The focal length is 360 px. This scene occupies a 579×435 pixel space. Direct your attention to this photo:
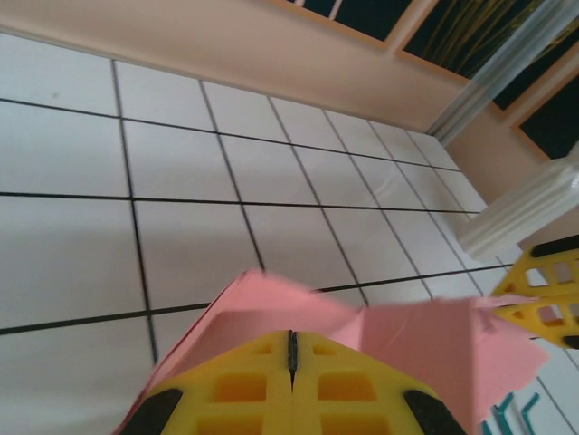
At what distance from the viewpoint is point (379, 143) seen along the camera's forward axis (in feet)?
1.901

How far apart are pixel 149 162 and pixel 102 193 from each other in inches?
2.24

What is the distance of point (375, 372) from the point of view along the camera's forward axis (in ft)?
0.229

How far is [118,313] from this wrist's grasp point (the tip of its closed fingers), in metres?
0.180

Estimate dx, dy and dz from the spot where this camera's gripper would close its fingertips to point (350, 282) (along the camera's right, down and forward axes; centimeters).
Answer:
(6.0, 2.7, 25.8)

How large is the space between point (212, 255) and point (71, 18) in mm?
304

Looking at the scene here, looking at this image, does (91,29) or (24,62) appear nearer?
(24,62)

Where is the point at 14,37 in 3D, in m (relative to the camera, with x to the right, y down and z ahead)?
(-0.260, -0.173, 0.338)

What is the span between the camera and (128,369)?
0.215 metres

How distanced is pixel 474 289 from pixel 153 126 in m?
0.421

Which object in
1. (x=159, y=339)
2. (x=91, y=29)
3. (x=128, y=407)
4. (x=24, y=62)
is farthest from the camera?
(x=91, y=29)

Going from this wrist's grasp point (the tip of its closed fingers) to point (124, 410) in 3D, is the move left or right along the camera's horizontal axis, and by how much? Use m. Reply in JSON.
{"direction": "left", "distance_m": 0.094}

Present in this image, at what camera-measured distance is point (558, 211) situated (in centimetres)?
42.0

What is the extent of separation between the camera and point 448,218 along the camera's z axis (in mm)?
531

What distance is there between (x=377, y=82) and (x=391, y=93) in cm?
4.5

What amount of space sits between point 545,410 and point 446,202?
0.975 feet

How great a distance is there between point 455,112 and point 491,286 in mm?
404

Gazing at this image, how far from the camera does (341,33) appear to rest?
0.505 metres

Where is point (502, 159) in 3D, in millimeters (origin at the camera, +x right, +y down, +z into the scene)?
(405, -112, 670)

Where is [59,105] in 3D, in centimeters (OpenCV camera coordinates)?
(-20.3, -10.1, 31.5)

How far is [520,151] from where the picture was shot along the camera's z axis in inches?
25.43

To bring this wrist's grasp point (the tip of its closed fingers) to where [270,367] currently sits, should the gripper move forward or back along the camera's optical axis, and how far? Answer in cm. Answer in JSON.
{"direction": "back", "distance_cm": 2.2}

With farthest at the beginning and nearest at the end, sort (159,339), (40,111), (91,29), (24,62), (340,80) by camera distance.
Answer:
1. (340,80)
2. (91,29)
3. (24,62)
4. (40,111)
5. (159,339)

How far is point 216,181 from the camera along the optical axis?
349 mm

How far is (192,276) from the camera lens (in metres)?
0.274

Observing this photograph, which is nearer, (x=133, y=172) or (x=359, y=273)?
(x=133, y=172)

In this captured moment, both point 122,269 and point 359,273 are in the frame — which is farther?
point 359,273
